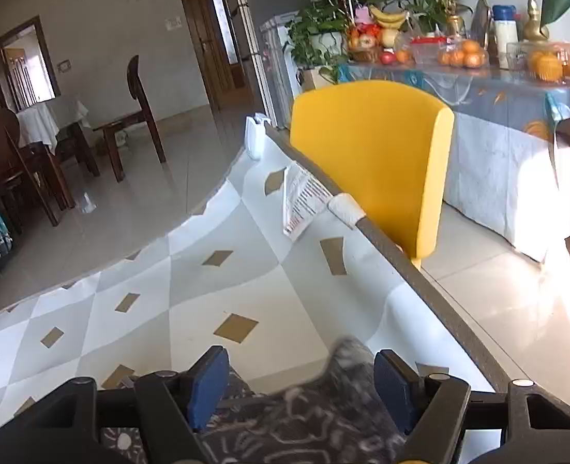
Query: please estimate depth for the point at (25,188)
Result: 2590 mm
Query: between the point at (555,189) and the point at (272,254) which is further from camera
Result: the point at (555,189)
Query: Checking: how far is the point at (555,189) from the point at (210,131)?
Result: 2871 mm
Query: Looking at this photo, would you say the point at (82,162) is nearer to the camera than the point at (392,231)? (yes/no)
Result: no
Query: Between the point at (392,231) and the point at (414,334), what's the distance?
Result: 113 mm
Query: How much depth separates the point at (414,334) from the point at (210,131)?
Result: 2855 mm
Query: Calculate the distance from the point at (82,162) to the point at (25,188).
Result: 568 mm
